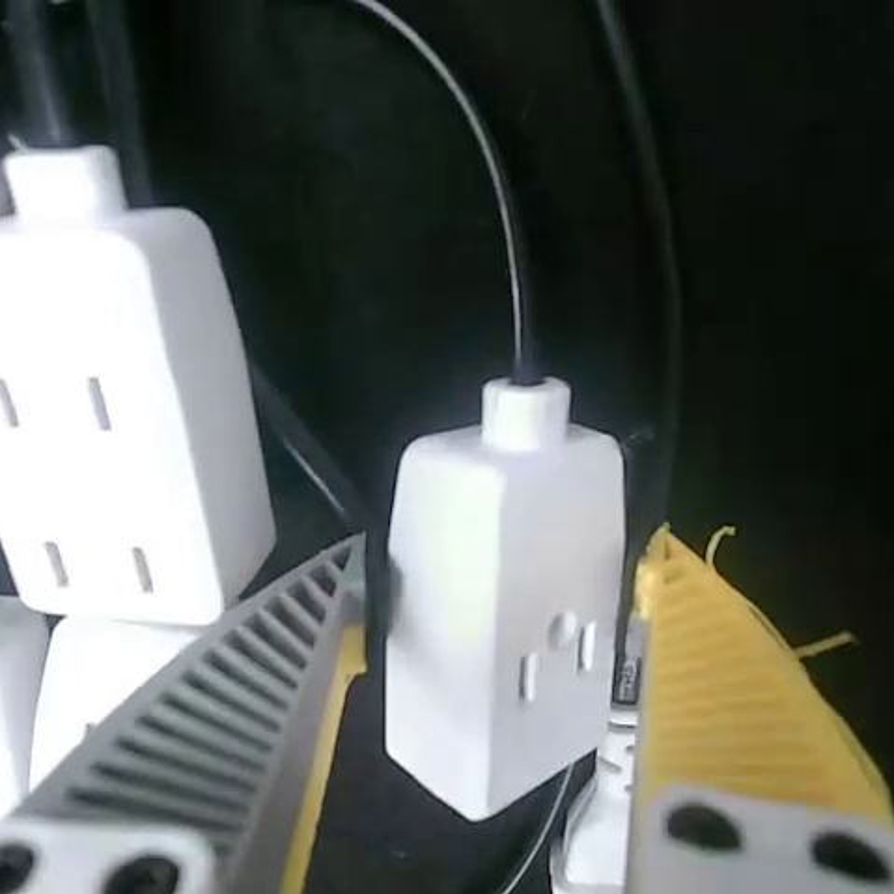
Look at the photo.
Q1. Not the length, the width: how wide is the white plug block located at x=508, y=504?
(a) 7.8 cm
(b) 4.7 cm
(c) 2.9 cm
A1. c

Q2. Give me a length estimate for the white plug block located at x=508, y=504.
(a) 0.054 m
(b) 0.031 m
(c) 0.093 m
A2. a

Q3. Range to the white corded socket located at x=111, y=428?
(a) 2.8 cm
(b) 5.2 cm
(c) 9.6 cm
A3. c

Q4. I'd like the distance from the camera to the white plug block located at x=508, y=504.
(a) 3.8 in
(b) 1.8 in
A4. a

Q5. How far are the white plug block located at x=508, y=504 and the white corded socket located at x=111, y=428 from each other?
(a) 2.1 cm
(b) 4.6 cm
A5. b

